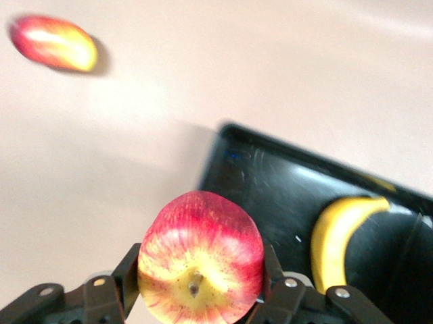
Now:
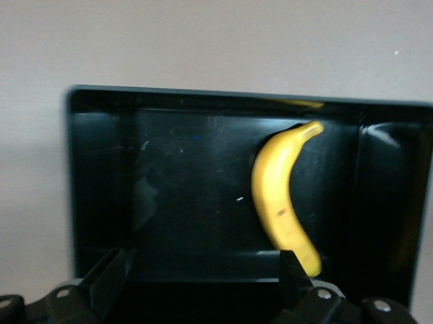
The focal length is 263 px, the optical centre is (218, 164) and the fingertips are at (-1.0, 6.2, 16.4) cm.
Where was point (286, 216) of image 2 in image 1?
[337, 267]
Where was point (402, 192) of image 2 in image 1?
out of view
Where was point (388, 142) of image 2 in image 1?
out of view
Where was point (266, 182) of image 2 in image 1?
[329, 234]
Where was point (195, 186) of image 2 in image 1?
[265, 215]
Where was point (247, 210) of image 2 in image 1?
[301, 251]
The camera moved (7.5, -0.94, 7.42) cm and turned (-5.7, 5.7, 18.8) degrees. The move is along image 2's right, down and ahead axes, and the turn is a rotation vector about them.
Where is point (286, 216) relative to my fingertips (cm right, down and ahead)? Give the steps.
In image 1: (337, 267)
Lens distortion: small
Corrected for the turn = (337, 267) rotated by (5.7, -5.7, -18.8) degrees = (325, 198)
Parallax in x = 325 - 286 = 39 px
Pixels from centre = 325 - 218 = 107 px
Depth = (focal length · move right - pixels from centre · move ahead) / parallax = (263 · 7.5 - 107 · 7.42) / 39 = (1972.5 - 793.94) / 39 = 1178.56 / 39 = 30.2 cm
Right of the camera = (x - centre x) · depth / focal length = (286 - 218) · 30.2 / 263 = 7.8 cm
Down from the camera = (y - centre y) · depth / focal length = (216 - 164) · 30.2 / 263 = 6.0 cm
From the fingertips = (right, down, depth) - fingertips = (7.8, 6.0, 30.2) - (-1.0, 6.2, 16.4) = (8.8, -0.2, 13.8) cm
Is that point where the fingertips would close? no
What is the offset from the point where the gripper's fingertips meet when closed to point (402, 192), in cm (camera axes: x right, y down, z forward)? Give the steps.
In image 1: out of view, so can't triangulate
Depth by eye ≈ 27.5 cm
Right of the camera ≈ 19.4 cm
Down from the camera ≈ 3.0 cm
From the fingertips = (right, down, depth) - fingertips = (19.4, 3.0, 27.5) - (-1.0, 6.2, 16.4) = (20.4, -3.2, 11.1) cm
Is that point where the fingertips would close? no
